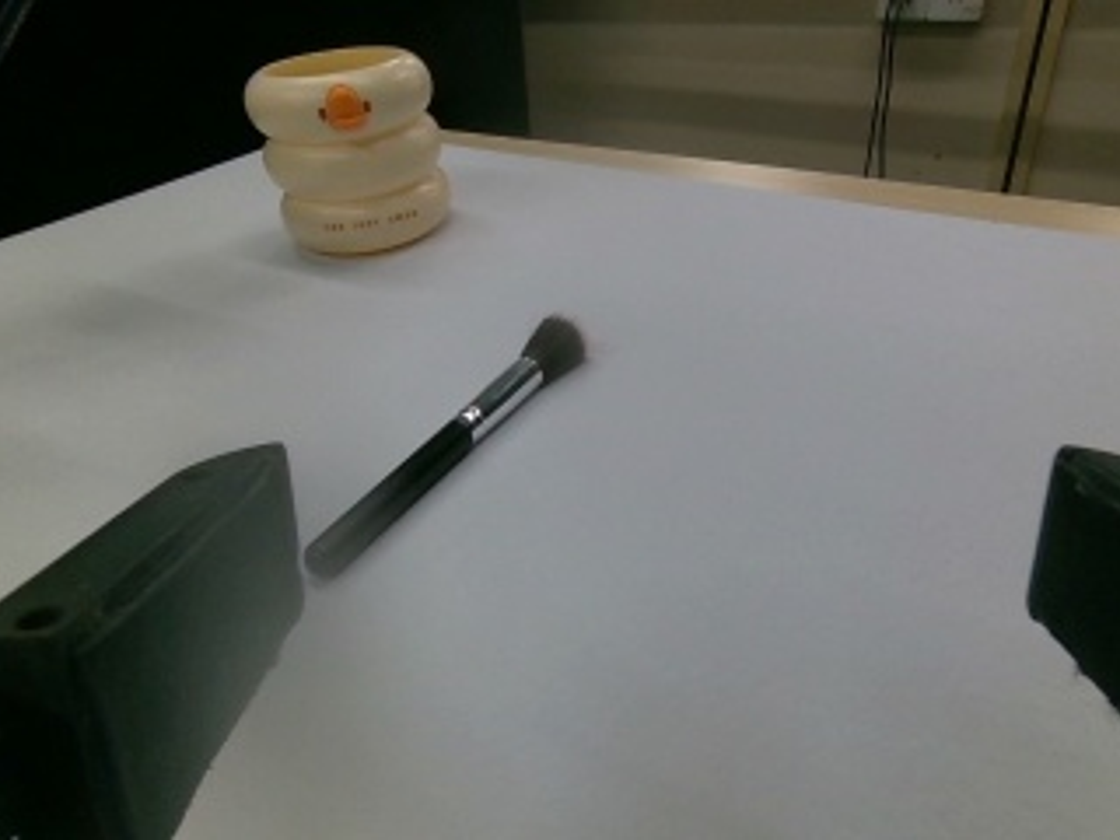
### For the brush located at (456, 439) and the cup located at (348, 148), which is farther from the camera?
cup

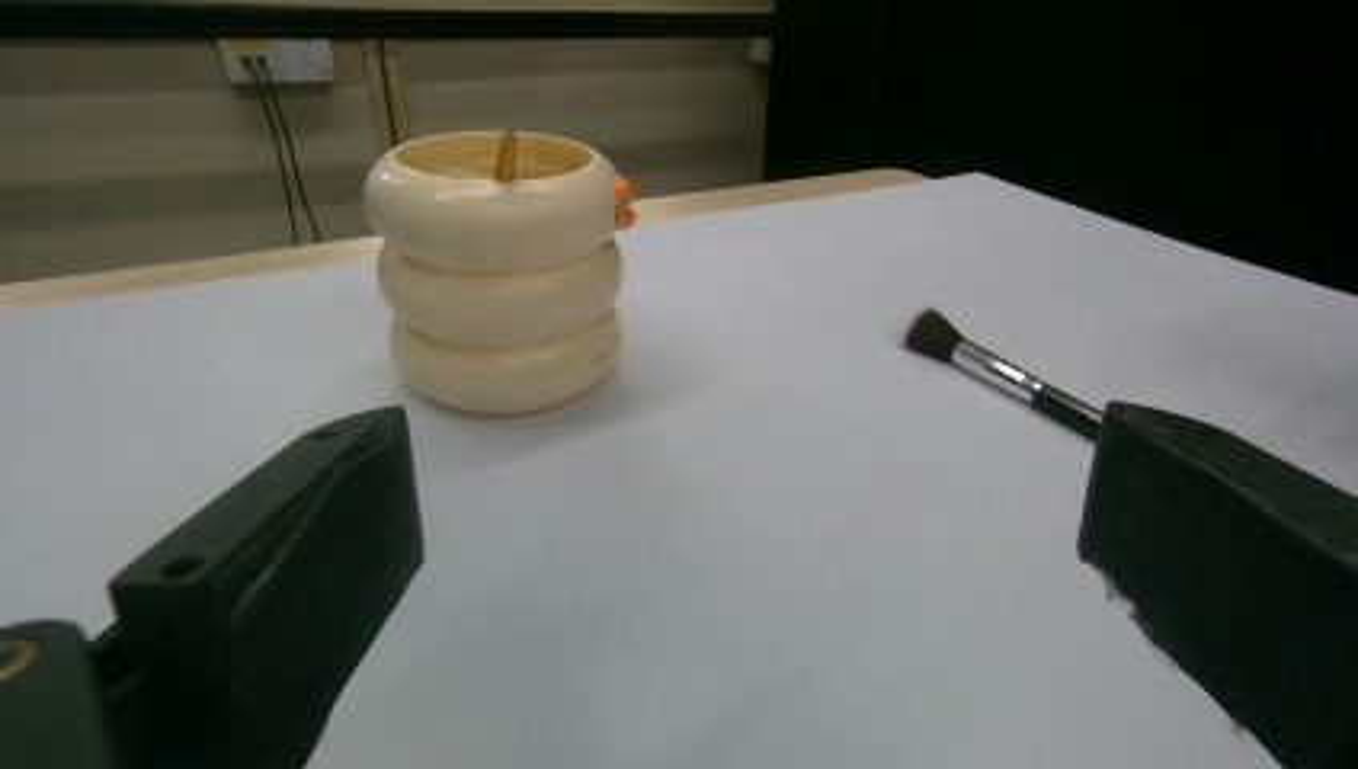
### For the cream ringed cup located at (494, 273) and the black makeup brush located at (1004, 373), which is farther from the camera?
black makeup brush

